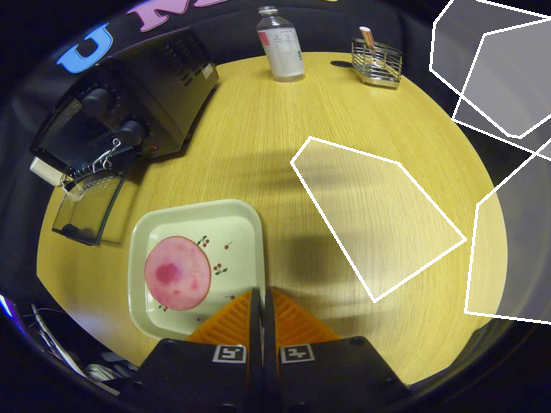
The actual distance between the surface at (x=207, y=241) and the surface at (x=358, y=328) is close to 17 cm.
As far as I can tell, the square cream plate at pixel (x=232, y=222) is 18 cm from the camera.
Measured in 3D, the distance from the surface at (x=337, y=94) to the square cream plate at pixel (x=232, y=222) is 26 cm.
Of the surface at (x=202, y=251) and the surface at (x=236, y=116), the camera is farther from the surface at (x=236, y=116).
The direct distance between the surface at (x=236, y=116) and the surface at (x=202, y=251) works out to 22 cm.
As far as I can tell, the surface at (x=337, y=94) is 25 cm from the camera.
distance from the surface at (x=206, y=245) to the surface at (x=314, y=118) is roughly 21 cm
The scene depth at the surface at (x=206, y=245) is 18 cm.
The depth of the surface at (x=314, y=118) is 23 cm.
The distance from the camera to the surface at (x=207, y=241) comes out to 18 cm.
